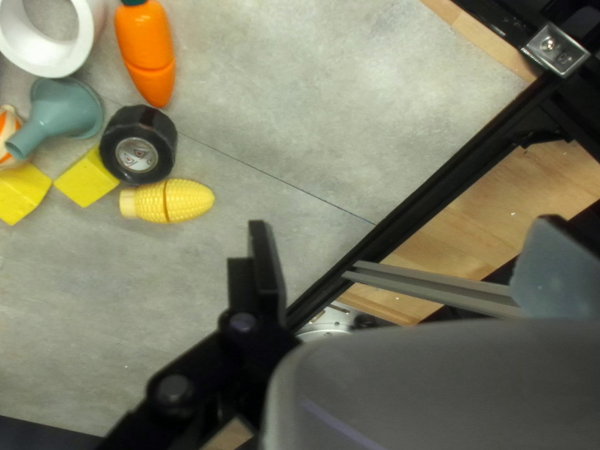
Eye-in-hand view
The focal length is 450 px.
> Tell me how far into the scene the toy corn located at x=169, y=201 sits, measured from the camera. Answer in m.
It's 0.367 m away.
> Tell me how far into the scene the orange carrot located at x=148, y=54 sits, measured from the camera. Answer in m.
It's 0.284 m away.
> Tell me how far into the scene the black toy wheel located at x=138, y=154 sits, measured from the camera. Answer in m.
It's 0.340 m away.
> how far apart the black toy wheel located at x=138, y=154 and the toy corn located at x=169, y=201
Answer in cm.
I get 4.8 cm.
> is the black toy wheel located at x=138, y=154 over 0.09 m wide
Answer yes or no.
No
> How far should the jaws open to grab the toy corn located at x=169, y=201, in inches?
About 1.4 in across.
